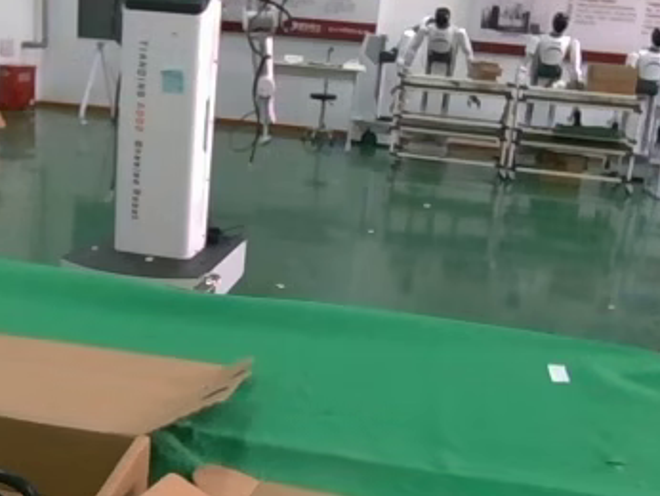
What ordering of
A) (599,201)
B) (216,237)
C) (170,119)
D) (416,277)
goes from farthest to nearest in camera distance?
1. (599,201)
2. (416,277)
3. (216,237)
4. (170,119)

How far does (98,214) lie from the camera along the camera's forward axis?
412.5 cm

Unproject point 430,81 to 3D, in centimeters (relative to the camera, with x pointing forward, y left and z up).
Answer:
(598.4, -78.5, 132.2)

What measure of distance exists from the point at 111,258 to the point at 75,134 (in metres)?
4.03

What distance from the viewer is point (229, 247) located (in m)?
2.86

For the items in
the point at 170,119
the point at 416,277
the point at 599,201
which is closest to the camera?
the point at 170,119

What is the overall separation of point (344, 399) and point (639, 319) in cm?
296.1

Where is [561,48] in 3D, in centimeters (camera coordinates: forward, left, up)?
(583.9, -177.1, 153.1)

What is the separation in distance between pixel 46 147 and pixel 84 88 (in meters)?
1.32

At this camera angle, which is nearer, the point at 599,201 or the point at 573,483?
the point at 573,483

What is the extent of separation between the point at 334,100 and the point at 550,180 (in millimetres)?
1932

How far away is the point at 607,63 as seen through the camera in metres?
6.22

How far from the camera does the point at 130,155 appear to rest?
254.0 centimetres

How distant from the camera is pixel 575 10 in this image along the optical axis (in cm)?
625.3

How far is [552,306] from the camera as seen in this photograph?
3345 millimetres

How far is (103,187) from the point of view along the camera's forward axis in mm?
4698

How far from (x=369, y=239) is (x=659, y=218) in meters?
2.24

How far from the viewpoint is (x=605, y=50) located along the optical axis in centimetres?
628.5

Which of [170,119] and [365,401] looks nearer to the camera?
[365,401]

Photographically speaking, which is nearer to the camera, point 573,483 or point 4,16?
point 573,483

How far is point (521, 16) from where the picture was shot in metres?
6.30

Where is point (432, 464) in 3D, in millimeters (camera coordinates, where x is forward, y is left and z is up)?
(542, -73, -156)

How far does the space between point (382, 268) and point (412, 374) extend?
3.00 meters
